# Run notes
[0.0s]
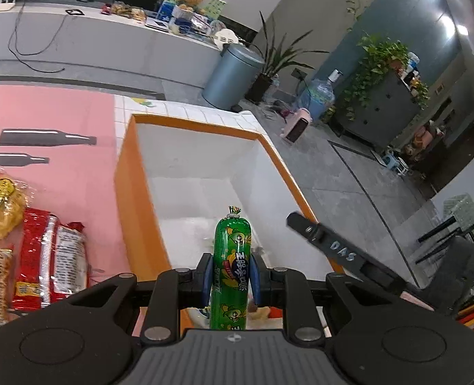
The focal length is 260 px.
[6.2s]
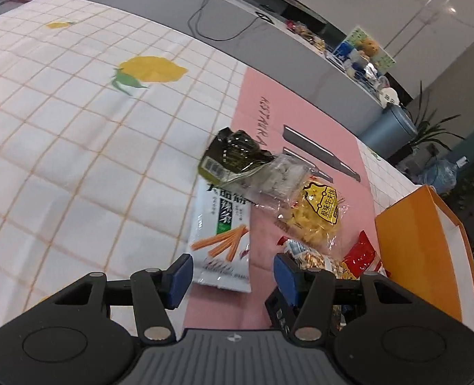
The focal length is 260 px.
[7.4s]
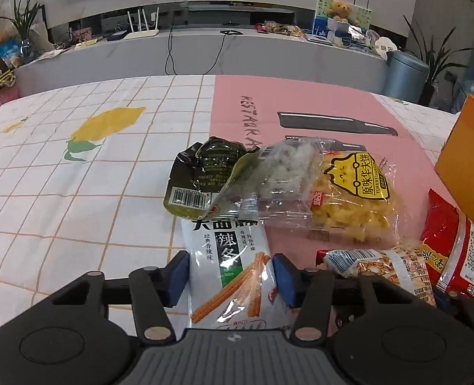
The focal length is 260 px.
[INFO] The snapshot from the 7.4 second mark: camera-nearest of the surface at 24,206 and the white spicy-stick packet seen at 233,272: the white spicy-stick packet seen at 233,272
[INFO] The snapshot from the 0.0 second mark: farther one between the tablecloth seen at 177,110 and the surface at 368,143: the surface at 368,143
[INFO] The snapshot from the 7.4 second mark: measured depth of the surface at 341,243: 0.174 m
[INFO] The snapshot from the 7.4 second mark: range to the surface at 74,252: 0.161 m
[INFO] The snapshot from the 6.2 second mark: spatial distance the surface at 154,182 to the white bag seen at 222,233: 0.079 m
